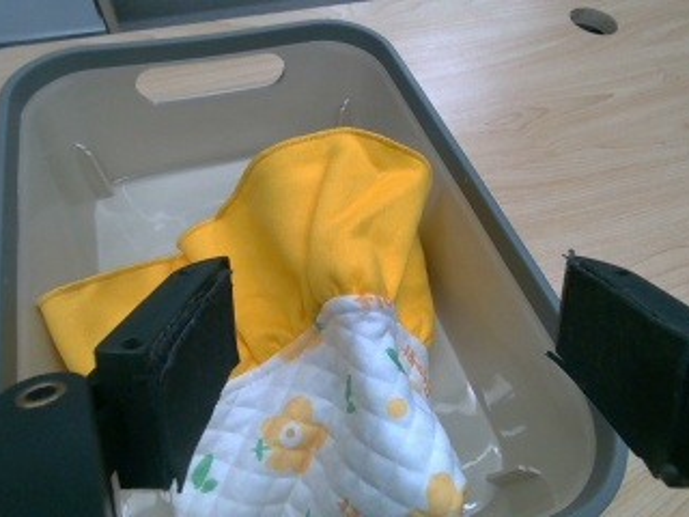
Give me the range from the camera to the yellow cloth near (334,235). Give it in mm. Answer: about 179 mm
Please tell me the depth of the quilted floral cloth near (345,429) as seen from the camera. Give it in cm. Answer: about 17.0 cm
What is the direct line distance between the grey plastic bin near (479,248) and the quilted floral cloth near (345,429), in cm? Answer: about 9.8 cm
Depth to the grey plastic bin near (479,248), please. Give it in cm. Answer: about 20.9 cm
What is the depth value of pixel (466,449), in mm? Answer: about 225 mm
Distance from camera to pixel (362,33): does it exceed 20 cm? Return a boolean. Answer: true
